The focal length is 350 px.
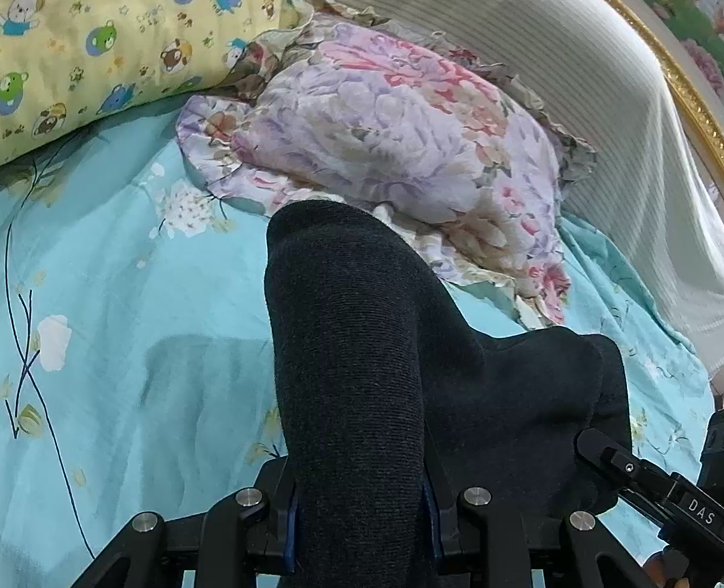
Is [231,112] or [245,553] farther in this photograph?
[231,112]

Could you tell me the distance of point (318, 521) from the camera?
73 millimetres

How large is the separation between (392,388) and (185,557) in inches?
2.68

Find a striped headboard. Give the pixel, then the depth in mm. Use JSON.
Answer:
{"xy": [600, 96], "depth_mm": 349}

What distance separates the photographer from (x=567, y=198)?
46.8cm

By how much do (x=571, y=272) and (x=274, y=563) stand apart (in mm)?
504

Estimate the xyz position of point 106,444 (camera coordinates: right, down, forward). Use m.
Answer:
(-0.127, 0.069, 0.129)

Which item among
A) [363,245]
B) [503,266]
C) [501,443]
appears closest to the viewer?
[363,245]

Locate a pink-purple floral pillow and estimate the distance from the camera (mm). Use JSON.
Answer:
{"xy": [399, 125], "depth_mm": 307}

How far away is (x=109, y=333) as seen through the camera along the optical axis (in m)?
0.16

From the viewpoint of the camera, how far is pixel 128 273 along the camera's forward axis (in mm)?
183

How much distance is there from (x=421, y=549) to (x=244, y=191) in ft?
0.89

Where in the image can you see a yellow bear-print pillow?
(54,45)

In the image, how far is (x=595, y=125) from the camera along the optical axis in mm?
379

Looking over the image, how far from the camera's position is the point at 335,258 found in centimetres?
10.8

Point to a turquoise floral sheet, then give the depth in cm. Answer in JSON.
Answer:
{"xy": [100, 320], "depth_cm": 15.9}

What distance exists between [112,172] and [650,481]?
413 millimetres

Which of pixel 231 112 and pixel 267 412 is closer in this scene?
pixel 267 412

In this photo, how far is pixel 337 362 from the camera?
3.67 inches

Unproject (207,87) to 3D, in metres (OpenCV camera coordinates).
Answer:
(-0.146, -0.204, 0.277)

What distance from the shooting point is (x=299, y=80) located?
0.29 m
